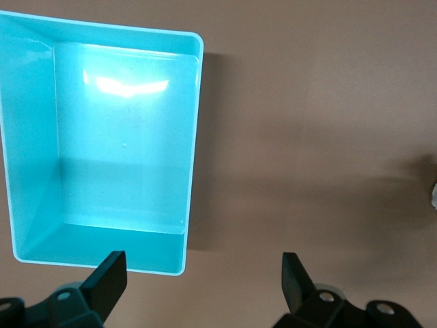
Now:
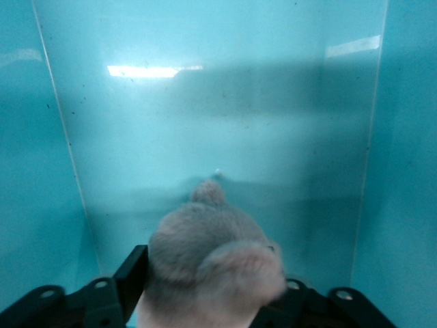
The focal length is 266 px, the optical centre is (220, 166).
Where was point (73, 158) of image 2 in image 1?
[58, 129]
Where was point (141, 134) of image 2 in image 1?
[91, 122]
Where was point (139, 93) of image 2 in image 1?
[93, 105]
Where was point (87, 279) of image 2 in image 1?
[53, 188]
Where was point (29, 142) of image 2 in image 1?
[41, 117]
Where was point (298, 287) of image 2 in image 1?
on the gripper
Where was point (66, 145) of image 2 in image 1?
[56, 122]
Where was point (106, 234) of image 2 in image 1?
[66, 169]
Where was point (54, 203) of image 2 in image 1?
[46, 145]
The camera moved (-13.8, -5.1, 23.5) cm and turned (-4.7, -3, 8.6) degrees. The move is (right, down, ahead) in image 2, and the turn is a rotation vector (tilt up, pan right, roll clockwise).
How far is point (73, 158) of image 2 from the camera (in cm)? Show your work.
In image 1: (58, 129)
Lens distortion: small
With the camera's turn undone = (58, 129) rotated by (4.7, 3, -8.6) degrees = (70, 131)
Disparity in y = 131 - 158 = -27 px
Pixels from centre = 131 - 166 = -35 px
Depth = (focal length × move down - pixels from centre × move ahead) / disparity = (266 × (-5.1) - (-35) × 23.5) / (-27) = (-1356.6 - (-822.5)) / (-27) = -534.1 / (-27) = 19.8 cm
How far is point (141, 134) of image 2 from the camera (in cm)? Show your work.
In image 1: (91, 122)
Lens distortion: small
With the camera's turn undone = (91, 122) rotated by (4.7, 3, -8.6) degrees = (99, 119)
Disparity in x = 99 - 141 = -42 px
Pixels from centre = 99 - 220 = -121 px
Depth = (focal length × move right - pixels from centre × move ahead) / disparity = (266 × (-13.8) - (-121) × 23.5) / (-42) = (-3670.8 - (-2843.5)) / (-42) = -827.3 / (-42) = 19.7 cm
